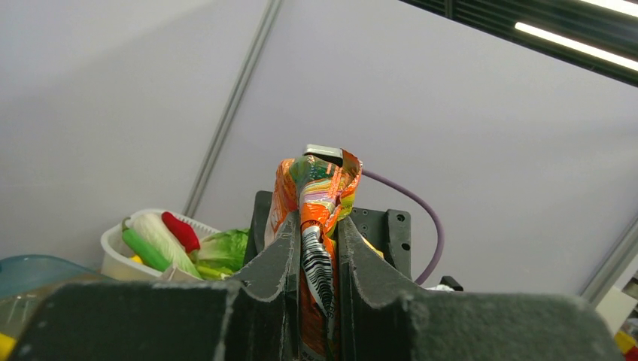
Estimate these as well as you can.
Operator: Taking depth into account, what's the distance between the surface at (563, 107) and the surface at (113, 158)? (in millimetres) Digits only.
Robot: 1028
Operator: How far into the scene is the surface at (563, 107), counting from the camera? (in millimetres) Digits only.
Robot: 716
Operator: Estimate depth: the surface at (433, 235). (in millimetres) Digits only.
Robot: 827
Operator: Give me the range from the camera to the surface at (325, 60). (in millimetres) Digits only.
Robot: 894
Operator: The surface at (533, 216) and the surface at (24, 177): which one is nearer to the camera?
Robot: surface at (24, 177)
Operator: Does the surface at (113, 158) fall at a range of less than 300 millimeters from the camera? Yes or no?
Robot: No.
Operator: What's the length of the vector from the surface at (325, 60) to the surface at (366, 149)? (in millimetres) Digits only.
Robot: 272
